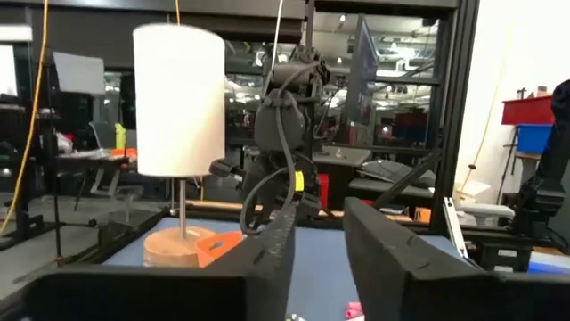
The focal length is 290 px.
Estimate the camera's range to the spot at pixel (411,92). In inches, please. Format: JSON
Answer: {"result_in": 123.0}
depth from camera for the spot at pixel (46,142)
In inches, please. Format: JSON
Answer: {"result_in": 79.2}
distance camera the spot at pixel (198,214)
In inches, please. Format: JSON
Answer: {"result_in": 30.9}
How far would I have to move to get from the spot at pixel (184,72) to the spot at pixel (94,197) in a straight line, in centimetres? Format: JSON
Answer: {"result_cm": 313.1}
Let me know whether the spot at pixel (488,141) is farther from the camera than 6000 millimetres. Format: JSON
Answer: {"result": false}
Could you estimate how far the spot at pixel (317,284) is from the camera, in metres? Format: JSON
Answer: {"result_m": 0.491}
